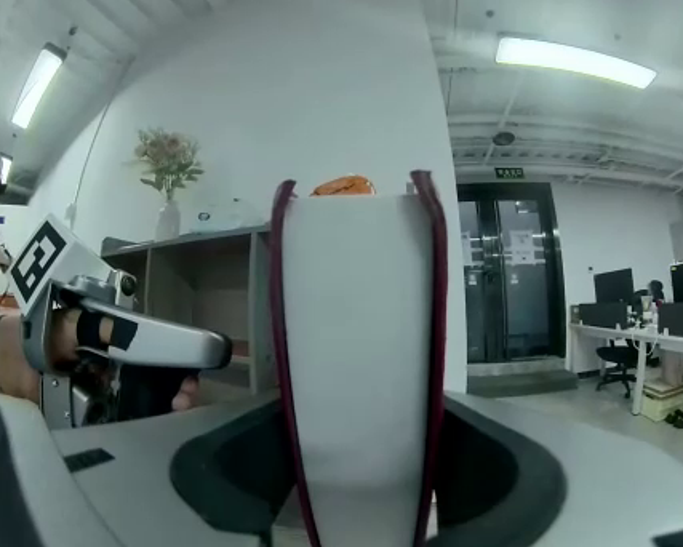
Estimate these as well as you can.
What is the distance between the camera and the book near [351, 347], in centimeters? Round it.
6 cm.
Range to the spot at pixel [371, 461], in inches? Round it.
3 in.
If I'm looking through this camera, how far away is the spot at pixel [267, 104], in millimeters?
591 mm.
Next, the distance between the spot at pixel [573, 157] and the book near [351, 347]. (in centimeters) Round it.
400 cm.
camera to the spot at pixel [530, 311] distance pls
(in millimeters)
2613 mm.
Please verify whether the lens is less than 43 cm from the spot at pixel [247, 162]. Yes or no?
No.
